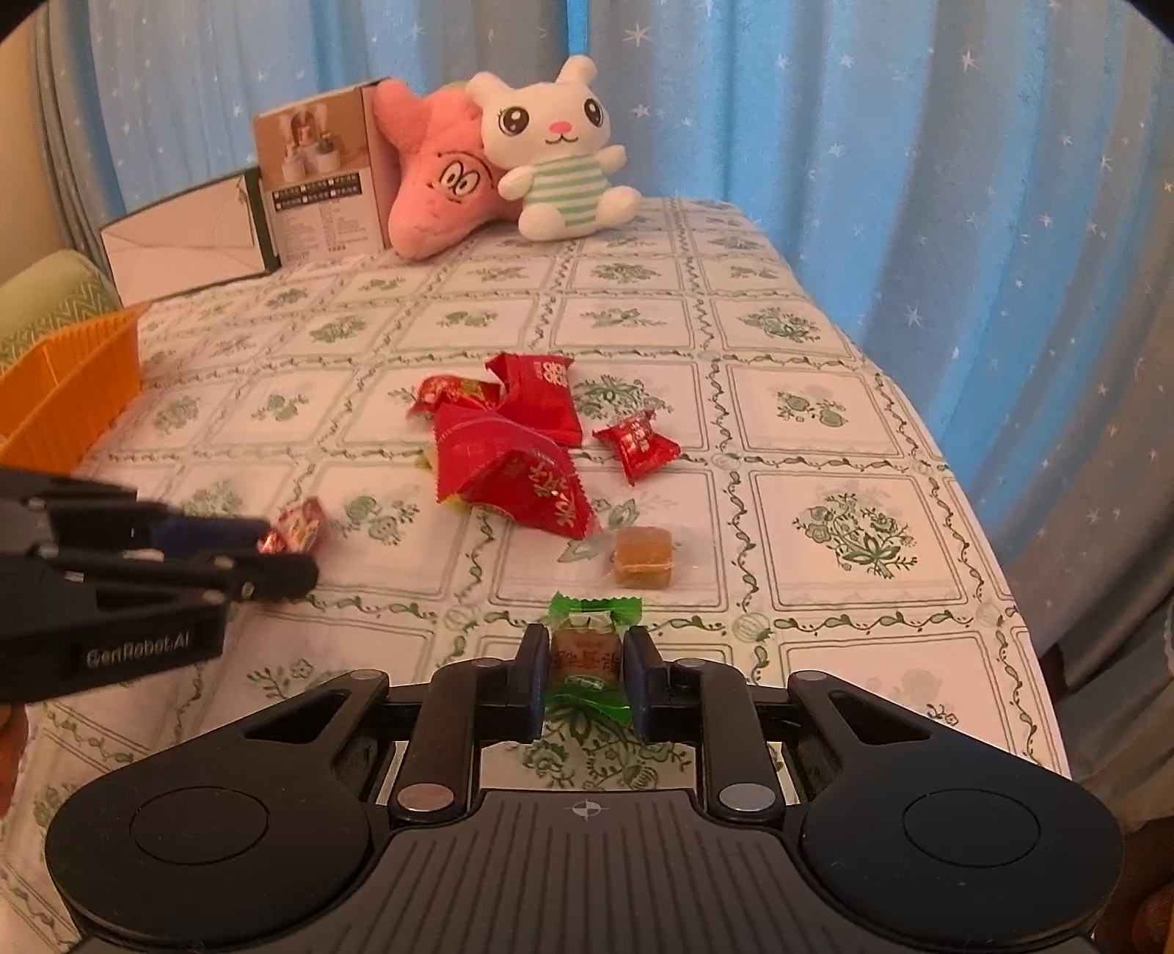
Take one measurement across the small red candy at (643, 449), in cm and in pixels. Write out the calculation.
Actual size ≈ 2.8 cm
Edge pixels: (620, 419), (659, 471)
Apparent size = sqrt((659 - 620)^2 + (471 - 419)^2) = 65 px
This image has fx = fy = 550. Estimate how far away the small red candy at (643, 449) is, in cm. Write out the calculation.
Depth = focal length * actual size / apparent size = 550 * 2.8 / 65 = 23.7 cm
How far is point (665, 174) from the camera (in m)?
0.582
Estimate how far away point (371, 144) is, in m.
0.422
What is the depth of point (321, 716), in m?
0.076
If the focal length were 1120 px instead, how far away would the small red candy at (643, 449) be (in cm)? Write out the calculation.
Depth = focal length * actual size / apparent size = 1120 * 2.8 / 65 = 48.2 cm
